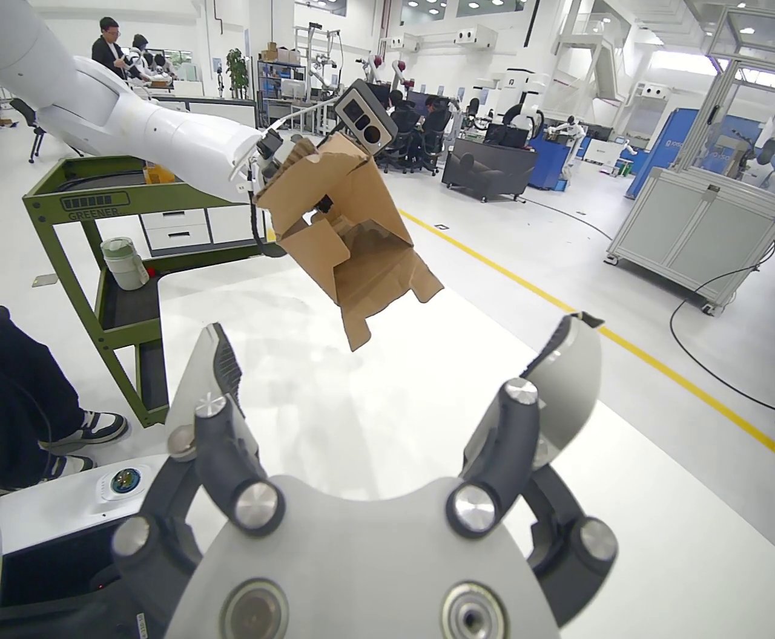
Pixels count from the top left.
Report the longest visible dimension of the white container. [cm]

14.8 cm

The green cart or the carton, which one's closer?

the carton

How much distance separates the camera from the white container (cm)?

77.1 cm

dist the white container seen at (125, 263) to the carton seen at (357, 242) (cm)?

84.6 cm

